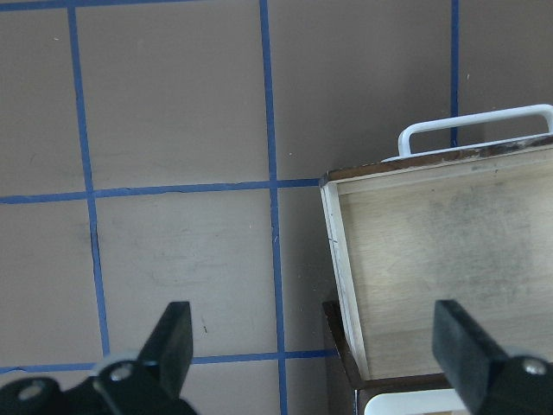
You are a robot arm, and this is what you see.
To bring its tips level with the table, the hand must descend 379 mm.
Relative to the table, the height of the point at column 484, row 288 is 123 mm.
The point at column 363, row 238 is 112 mm above the table.
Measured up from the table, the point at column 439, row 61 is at 0 mm.
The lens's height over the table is 532 mm.
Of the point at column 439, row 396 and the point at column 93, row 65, the point at column 93, row 65 is lower.
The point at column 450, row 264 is 118 mm above the table.
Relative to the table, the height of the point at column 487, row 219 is 111 mm.
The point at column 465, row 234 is 113 mm above the table.
